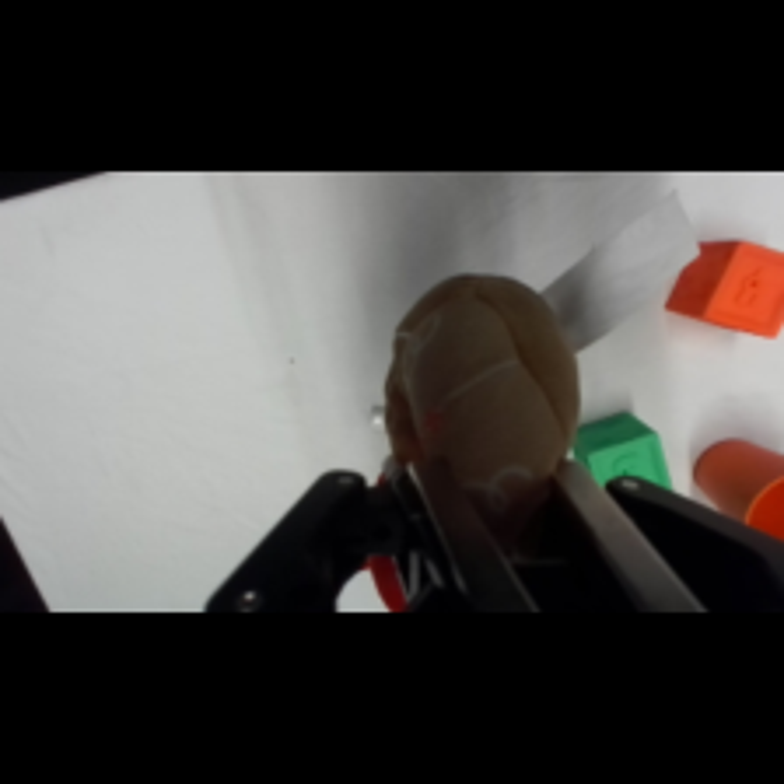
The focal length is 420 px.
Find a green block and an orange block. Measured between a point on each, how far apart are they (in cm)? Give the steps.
Green block: pixel (614, 446), depth: about 34.2 cm
Orange block: pixel (740, 288), depth: about 30.2 cm
Offset across the image: about 13.6 cm
Depth offset = 34.2 - 30.2 = 4.0 cm
Total distance = sqrt(offset across the image^2 + depth offset^2) = sqrt(13.6^2 + 4.0^2) = 14.2 cm
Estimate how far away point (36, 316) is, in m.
0.392
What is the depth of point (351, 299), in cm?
37.0
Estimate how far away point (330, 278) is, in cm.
36.6
